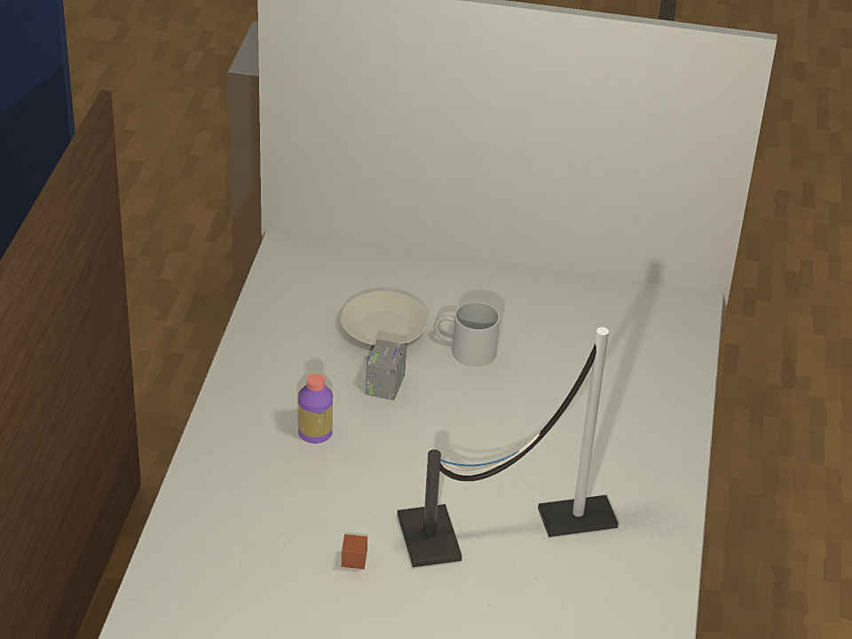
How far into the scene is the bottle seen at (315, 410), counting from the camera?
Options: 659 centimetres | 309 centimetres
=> 309 centimetres
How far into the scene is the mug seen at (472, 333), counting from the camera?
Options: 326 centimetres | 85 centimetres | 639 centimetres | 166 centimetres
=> 326 centimetres
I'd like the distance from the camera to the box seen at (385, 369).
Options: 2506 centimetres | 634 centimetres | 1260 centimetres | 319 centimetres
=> 319 centimetres
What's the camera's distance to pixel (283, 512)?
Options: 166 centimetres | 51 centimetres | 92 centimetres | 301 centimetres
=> 301 centimetres
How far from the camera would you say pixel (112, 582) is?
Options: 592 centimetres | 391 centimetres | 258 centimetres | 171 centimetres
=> 391 centimetres
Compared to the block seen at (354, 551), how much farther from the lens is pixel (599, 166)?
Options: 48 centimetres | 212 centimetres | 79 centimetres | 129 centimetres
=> 48 centimetres
